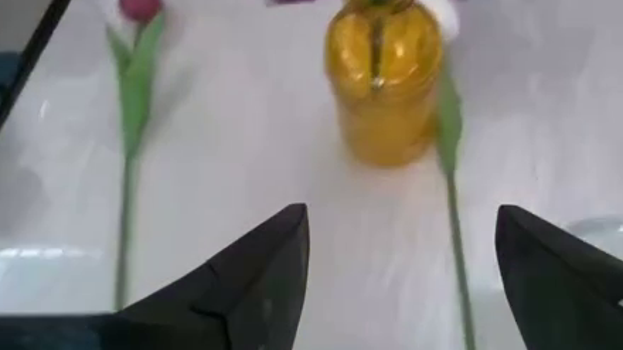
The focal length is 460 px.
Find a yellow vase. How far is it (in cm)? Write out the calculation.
Location: (385, 70)
Endpoints: (327, 75), (438, 75)
Size in pixels = 438 − 327 = 111 px
Physical size ≈ 5.7 cm
Depth = focal length × physical size ÷ size in pixels = 460 × 5.7 ÷ 111 = 23.6 cm
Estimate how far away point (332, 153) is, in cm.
31.9
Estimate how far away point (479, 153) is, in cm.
31.1
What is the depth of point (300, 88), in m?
0.345
